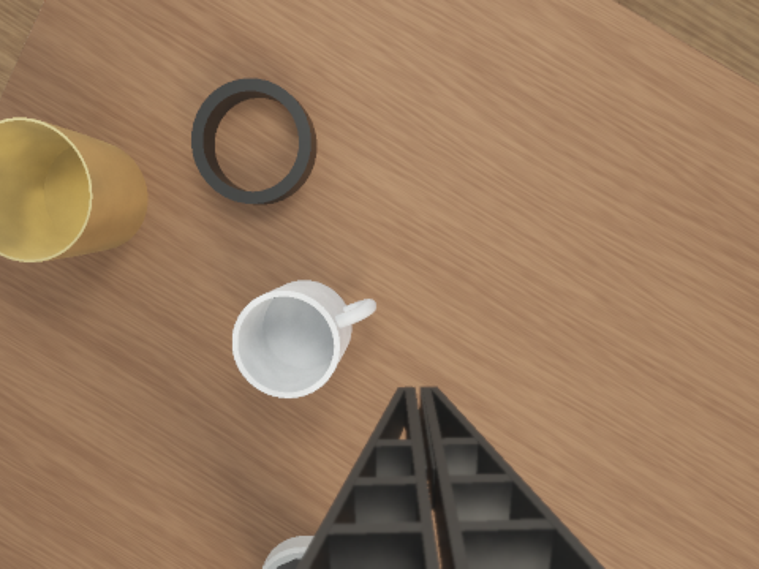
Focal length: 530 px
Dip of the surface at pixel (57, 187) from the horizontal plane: 0°
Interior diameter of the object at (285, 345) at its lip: 71 mm
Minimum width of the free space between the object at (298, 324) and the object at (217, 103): 67 mm
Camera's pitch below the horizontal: 82°
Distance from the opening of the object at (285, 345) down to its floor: 63 mm
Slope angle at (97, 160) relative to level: 88°
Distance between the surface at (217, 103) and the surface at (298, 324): 186 mm
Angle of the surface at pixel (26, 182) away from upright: 3°
